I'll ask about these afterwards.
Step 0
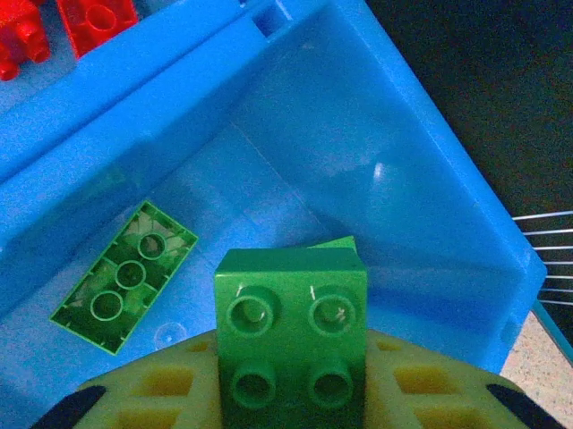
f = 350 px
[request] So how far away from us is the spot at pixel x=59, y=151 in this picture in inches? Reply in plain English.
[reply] 2.9 inches.
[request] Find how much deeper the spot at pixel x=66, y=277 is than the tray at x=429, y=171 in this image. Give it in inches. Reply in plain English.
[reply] The gap is 1.3 inches.
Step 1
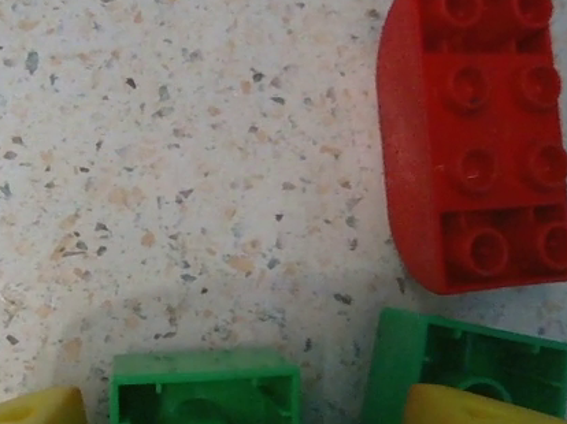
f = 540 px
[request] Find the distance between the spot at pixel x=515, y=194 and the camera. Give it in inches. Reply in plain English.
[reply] Around 4.4 inches.
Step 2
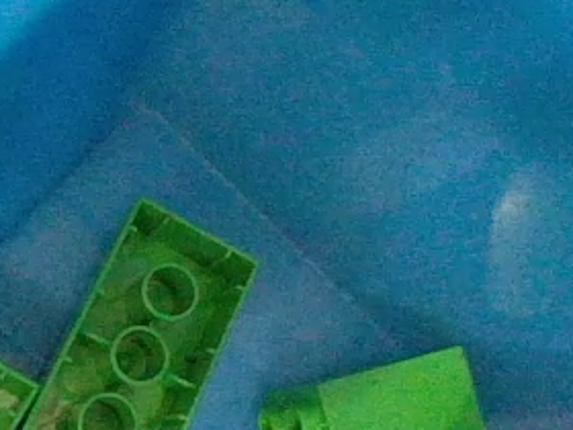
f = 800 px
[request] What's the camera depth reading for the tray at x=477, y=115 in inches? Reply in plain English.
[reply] Somewhere near 5.4 inches.
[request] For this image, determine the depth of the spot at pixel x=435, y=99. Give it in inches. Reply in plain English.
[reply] That's 5.5 inches.
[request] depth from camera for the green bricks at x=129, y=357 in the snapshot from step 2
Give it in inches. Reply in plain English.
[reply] Its depth is about 6.8 inches.
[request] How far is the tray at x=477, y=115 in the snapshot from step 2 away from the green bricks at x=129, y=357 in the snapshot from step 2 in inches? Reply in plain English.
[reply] About 3.4 inches apart.
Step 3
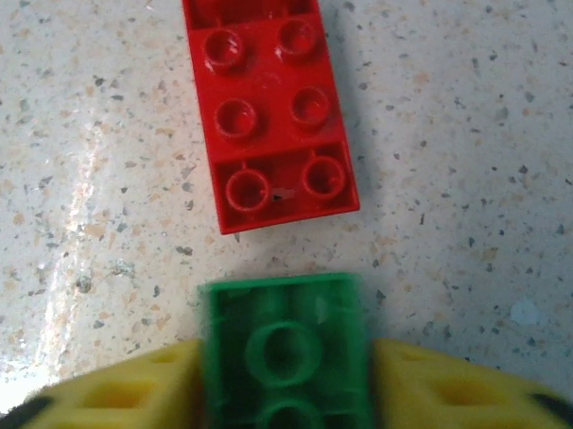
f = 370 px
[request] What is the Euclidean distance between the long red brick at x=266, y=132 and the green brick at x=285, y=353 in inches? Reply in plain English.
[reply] About 2.2 inches apart.
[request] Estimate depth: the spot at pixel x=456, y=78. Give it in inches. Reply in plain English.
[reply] Approximately 4.2 inches.
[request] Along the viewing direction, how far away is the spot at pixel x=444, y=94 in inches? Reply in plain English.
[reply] The camera is 4.2 inches from the spot at pixel x=444, y=94.
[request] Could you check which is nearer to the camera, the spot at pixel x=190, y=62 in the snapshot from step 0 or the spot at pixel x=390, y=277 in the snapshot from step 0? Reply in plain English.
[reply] The spot at pixel x=190, y=62 in the snapshot from step 0 is closer.
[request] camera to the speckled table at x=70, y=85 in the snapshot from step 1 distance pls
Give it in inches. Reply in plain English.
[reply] About 4.1 inches.
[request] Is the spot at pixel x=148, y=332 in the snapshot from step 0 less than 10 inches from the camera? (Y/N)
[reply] Y.
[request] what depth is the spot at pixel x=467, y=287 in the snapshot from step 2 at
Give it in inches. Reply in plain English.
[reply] I'd say 6.7 inches.
